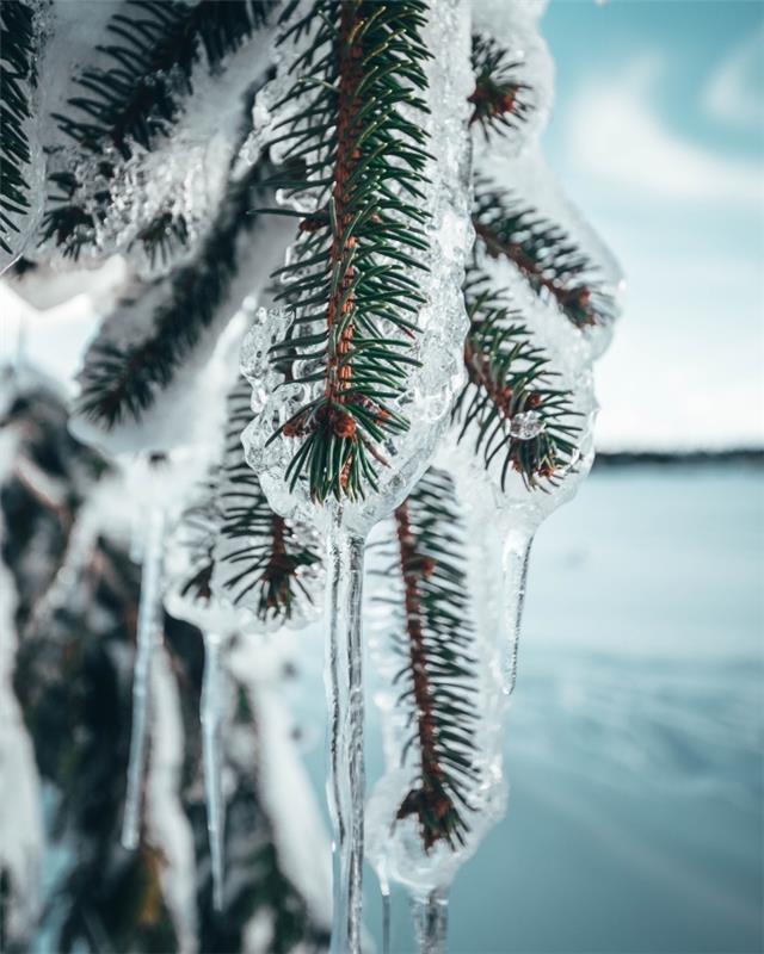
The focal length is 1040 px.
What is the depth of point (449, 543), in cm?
17.5
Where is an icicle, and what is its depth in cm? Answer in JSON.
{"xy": [143, 671], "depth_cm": 25.2}
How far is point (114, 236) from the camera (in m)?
0.163
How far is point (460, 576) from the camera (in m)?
0.173
